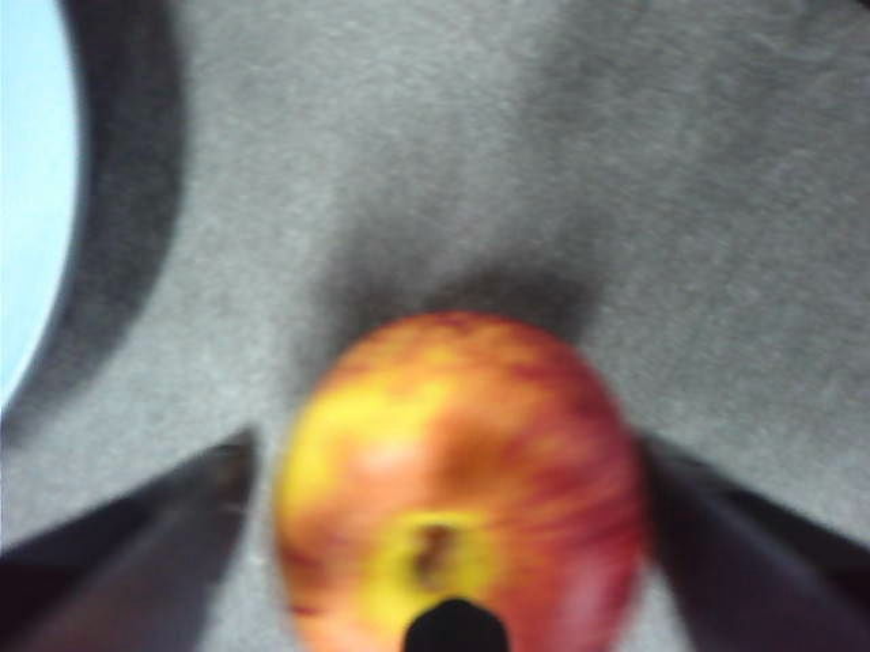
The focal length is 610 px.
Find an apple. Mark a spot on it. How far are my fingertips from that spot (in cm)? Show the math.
Where the fingertips would meet: at (445, 442), depth ≈ 13.4 cm
Apple: at (460, 462), depth ≈ 9.4 cm
Ahead = object depth - fingertip depth = 9.4 - 13.4 = -4.0 cm
Right of the fingertips ≈ 0.2 cm
Down from the fingertips ≈ -0.5 cm
Straight-line distance = sqrt(ahead^2 + right^2 + down^2) = sqrt((-4.0)^2 + 0.2^2 + (-0.5)^2) = 4.0 cm
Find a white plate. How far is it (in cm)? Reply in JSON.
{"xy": [41, 170], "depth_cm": 13.1}
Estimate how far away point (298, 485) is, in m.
0.101
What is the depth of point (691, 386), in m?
0.159
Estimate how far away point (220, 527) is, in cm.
11.2
